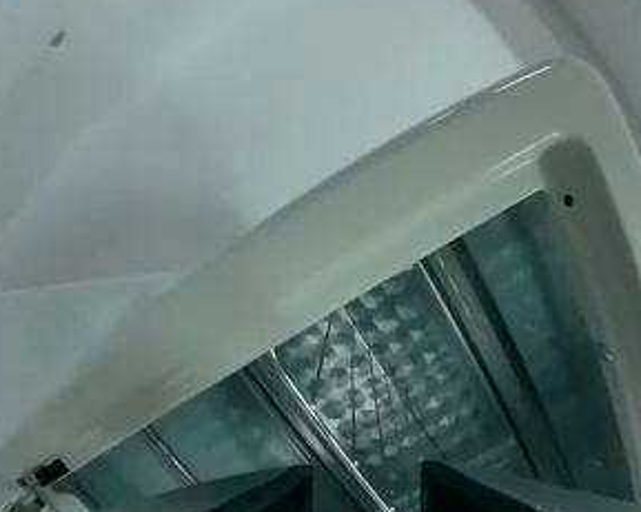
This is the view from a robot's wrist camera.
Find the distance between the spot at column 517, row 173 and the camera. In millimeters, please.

Approximately 69 millimeters

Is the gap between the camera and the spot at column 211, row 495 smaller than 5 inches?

Yes

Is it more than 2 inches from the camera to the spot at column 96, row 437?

Yes

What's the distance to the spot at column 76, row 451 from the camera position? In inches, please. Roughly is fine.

Approximately 4 inches

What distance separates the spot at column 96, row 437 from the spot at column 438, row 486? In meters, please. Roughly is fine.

Approximately 0.11 meters

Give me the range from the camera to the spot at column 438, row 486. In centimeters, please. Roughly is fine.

Approximately 8 centimeters

